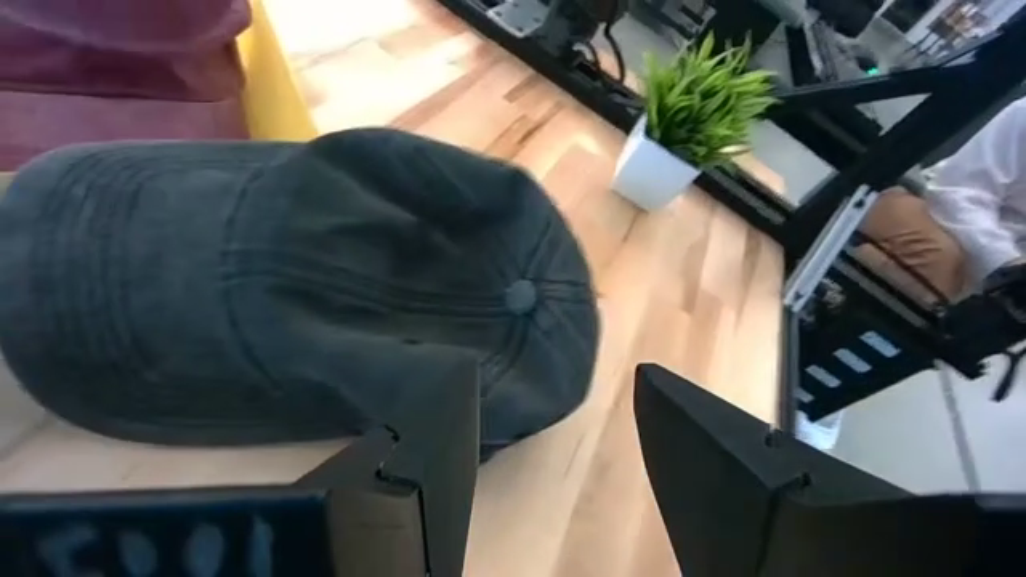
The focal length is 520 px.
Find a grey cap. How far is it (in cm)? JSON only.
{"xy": [289, 289], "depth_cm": 20.6}
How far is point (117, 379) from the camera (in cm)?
19.9
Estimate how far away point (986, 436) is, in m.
2.082
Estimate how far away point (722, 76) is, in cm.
43.2
